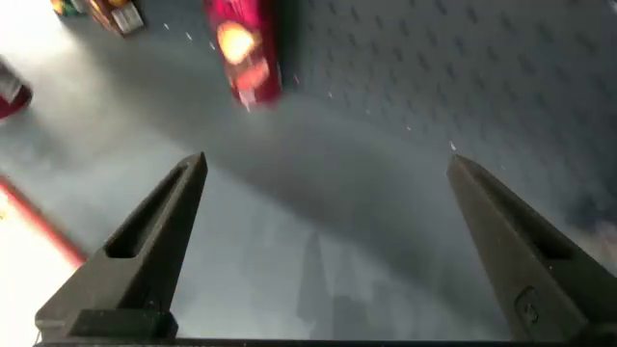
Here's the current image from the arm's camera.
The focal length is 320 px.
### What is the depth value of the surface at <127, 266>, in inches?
~2.9 inches

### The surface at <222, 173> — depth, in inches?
~13.9 inches

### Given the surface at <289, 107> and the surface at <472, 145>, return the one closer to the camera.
the surface at <472, 145>

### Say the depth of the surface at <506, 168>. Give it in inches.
~12.9 inches

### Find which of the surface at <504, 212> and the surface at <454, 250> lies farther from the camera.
the surface at <454, 250>

